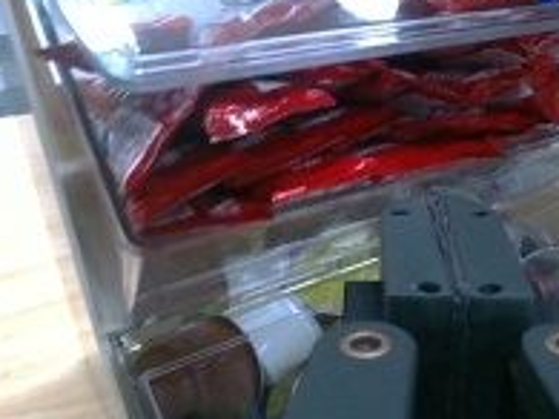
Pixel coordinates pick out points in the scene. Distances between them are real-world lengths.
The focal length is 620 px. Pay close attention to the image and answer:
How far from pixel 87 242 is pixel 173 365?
3.07 inches

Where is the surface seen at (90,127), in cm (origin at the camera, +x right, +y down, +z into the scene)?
(-3.8, -1.6, 13.8)

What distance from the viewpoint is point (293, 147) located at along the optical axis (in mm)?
137

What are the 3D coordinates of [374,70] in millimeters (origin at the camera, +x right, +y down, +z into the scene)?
(22, -32, 144)

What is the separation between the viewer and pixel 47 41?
6.20 inches

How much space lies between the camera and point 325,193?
0.457 feet

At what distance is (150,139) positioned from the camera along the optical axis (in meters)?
0.128

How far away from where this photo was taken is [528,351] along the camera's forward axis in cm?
7.1

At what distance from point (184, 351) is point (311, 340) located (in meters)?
0.052

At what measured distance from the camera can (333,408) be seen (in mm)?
64

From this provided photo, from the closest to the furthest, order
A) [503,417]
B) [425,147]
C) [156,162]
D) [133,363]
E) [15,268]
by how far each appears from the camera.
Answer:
[503,417] < [156,162] < [425,147] < [133,363] < [15,268]

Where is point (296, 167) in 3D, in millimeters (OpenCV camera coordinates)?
(4, -9, 140)

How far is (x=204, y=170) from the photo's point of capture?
13.1 centimetres

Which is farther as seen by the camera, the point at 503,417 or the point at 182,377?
the point at 182,377

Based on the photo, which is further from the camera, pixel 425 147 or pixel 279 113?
pixel 425 147

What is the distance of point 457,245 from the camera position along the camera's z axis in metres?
0.099

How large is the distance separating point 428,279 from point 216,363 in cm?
17.9

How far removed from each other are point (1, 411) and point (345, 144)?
26.9 centimetres

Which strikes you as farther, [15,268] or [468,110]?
[15,268]

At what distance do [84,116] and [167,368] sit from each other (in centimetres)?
13.3

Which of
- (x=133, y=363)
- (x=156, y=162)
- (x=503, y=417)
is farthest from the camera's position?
(x=133, y=363)

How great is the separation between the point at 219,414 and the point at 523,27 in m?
0.181

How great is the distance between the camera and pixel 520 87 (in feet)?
0.557
